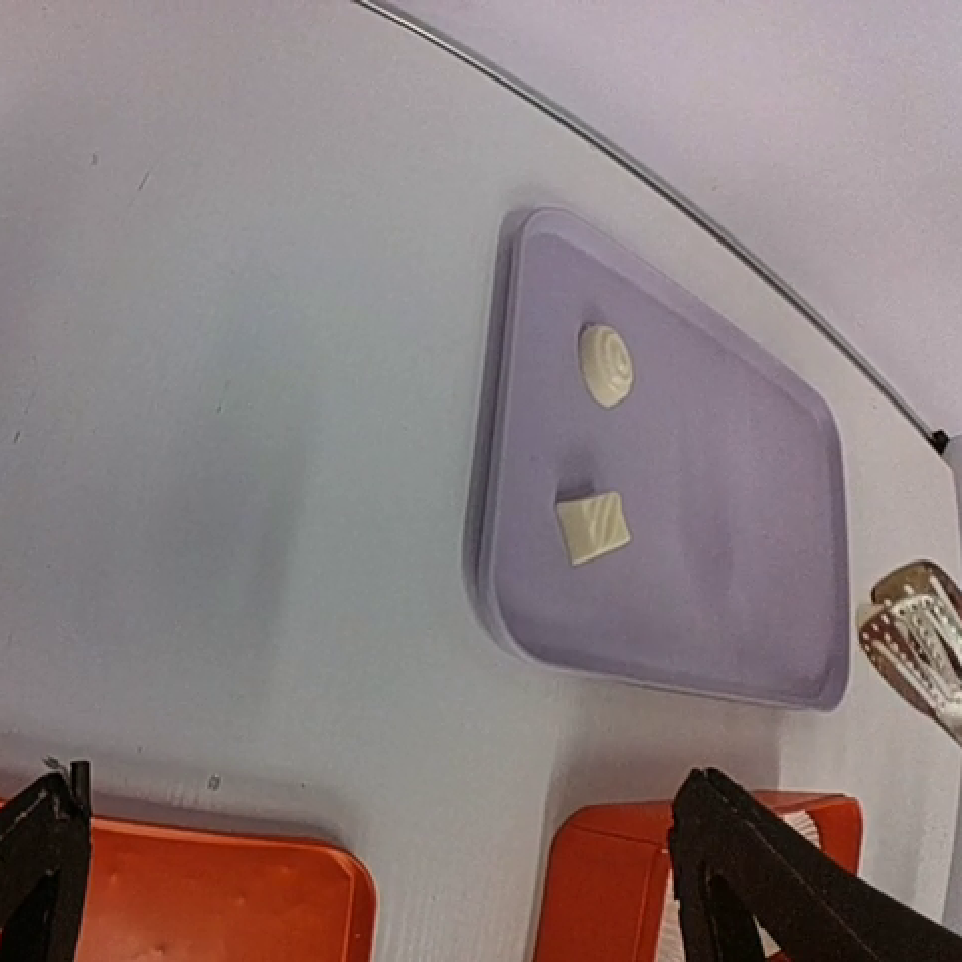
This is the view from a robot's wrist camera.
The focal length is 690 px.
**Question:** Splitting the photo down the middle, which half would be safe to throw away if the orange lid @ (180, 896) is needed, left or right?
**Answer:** Right

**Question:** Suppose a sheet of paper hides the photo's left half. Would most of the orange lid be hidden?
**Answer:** Yes

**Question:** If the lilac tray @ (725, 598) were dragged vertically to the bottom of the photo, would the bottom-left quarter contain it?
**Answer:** No

